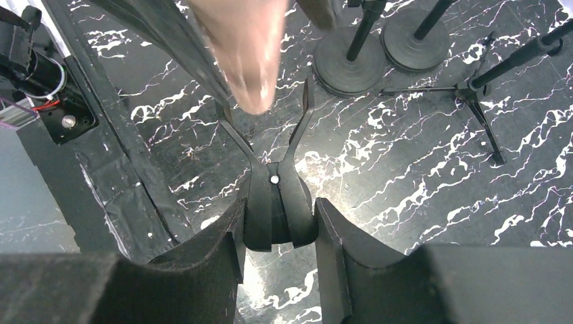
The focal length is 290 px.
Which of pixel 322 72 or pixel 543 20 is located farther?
pixel 543 20

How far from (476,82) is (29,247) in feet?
2.23

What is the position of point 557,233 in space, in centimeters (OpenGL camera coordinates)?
(40.3, -10.3, -43.1)

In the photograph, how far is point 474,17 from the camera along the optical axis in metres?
0.48

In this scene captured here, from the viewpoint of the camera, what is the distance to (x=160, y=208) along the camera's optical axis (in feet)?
1.42

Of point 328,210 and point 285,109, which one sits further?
point 285,109

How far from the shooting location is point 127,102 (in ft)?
1.48

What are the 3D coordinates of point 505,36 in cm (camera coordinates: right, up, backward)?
(36.1, 21.3, -47.7)

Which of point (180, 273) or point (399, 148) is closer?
point (180, 273)

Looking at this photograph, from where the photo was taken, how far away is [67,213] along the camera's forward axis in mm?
425

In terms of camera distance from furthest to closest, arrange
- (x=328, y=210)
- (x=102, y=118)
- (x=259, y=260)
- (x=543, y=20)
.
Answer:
(x=543, y=20)
(x=102, y=118)
(x=259, y=260)
(x=328, y=210)

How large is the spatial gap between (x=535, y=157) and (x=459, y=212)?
0.15 metres

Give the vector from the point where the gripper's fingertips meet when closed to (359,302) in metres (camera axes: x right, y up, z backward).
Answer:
(0.017, -0.010, 0.088)

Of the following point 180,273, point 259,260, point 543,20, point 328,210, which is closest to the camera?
point 180,273

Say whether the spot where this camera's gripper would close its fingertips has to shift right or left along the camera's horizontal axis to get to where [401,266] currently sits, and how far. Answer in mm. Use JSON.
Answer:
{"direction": "right", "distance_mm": 18}

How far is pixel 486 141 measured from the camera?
45.1 cm

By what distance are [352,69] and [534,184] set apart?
0.33 meters

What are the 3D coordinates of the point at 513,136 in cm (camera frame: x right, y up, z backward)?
(35.4, 4.4, -45.2)

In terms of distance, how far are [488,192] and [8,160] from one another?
725 millimetres

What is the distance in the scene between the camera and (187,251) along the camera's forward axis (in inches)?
3.10

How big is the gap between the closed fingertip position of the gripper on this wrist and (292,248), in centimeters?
29.4

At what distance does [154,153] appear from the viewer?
44.2cm

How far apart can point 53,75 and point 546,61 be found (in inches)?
30.13

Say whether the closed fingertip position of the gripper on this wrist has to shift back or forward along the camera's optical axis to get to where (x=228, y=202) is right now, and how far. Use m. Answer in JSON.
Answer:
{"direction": "forward", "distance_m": 0.283}

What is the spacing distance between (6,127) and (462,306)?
0.61 metres

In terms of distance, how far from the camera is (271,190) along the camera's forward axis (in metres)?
0.13

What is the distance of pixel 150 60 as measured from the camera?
463 millimetres
